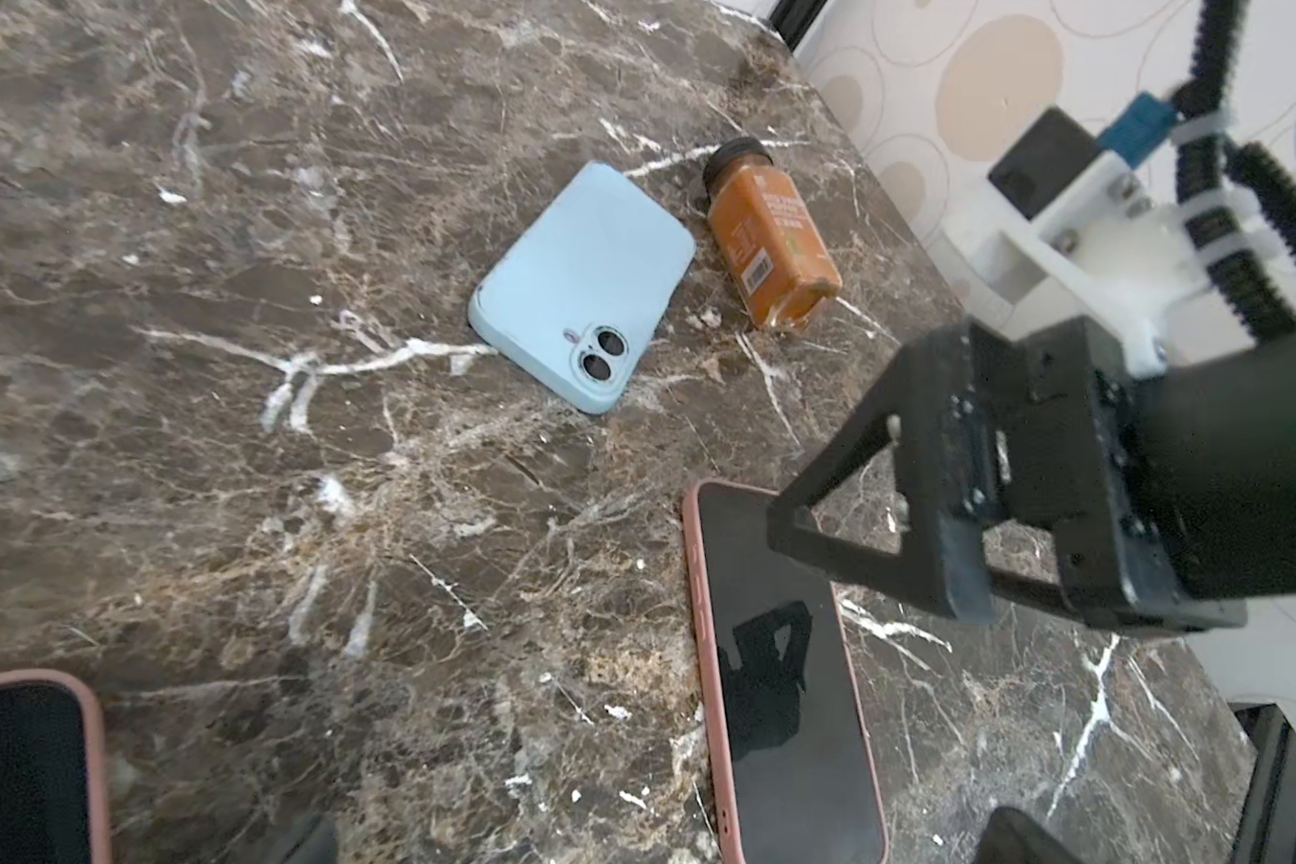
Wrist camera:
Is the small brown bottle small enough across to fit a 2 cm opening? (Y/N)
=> N
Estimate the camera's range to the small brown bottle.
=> 35.6 cm
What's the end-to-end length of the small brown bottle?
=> 9.6 cm
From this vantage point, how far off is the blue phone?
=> 30.5 cm
